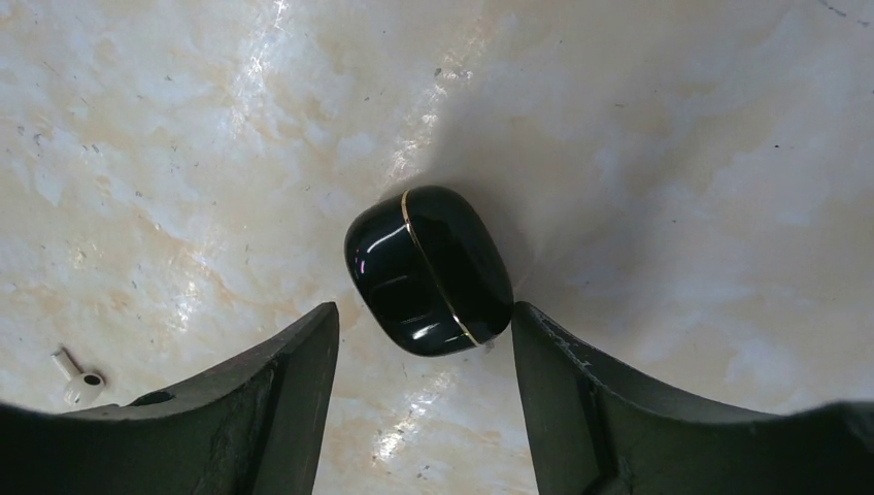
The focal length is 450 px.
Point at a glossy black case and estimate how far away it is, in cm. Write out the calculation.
Location: (423, 258)
Endpoints: (391, 198), (466, 347)
Span in the image = √((466 - 391)² + (347 - 198)²) = 167 px
Actual span ≈ 5.1 cm
Depth = focal length · actual span / span in the image = 450 · 5.1 / 167 = 13.7 cm
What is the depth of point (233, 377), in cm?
8.3
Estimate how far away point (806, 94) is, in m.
0.105
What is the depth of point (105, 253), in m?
0.192
